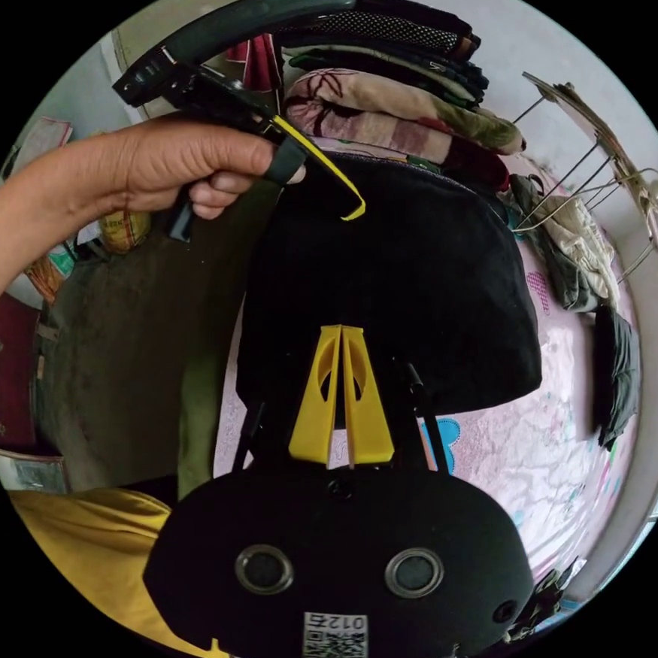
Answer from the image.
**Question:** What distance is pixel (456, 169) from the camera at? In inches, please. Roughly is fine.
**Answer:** 15

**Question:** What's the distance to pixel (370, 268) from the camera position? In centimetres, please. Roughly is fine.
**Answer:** 18

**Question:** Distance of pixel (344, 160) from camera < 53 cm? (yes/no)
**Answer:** yes

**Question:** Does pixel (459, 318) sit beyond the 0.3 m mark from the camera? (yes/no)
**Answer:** no

